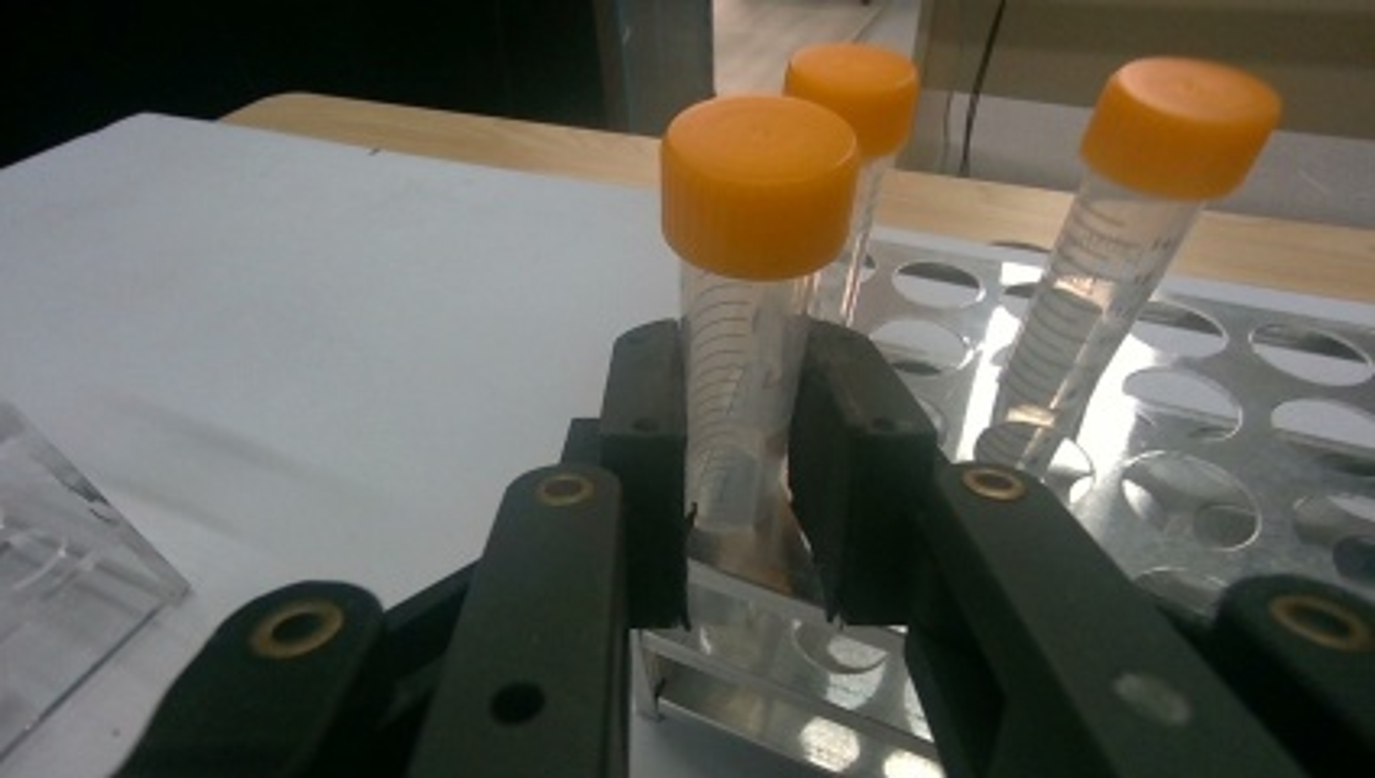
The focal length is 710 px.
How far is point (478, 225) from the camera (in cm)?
33.7
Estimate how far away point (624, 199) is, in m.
0.347
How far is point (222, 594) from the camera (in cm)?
19.2
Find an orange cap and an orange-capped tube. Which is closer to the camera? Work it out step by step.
Orange cap: at (1185, 115), depth ~ 8.8 cm
Orange-capped tube: at (757, 153), depth ~ 6.2 cm
Depths: 6.2 < 8.8
Closer: orange-capped tube
